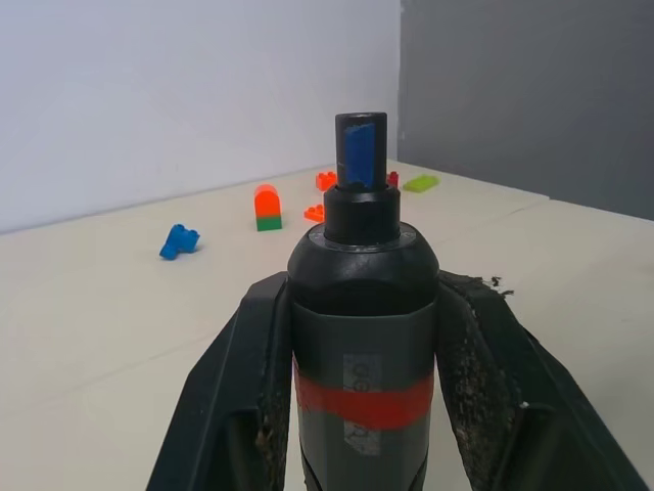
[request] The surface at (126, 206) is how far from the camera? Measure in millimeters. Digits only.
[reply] 625
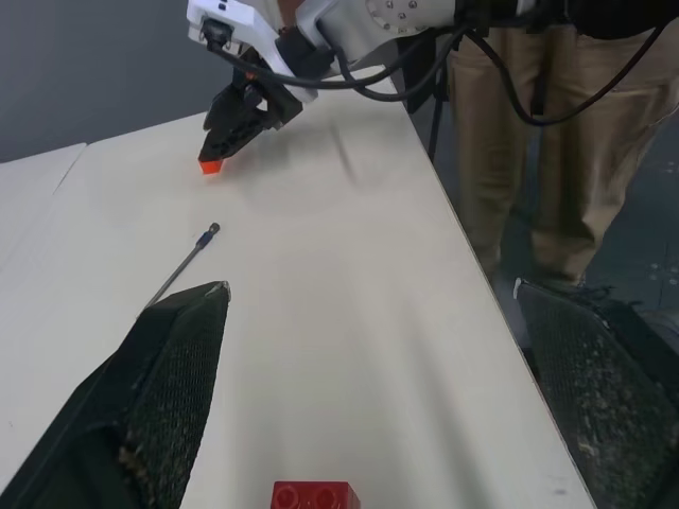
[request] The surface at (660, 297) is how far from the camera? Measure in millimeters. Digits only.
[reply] 1005
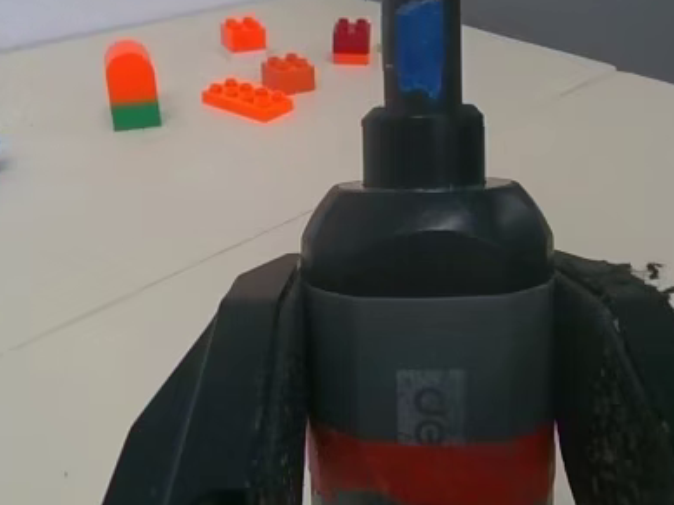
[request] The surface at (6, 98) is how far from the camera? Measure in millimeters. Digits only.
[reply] 517
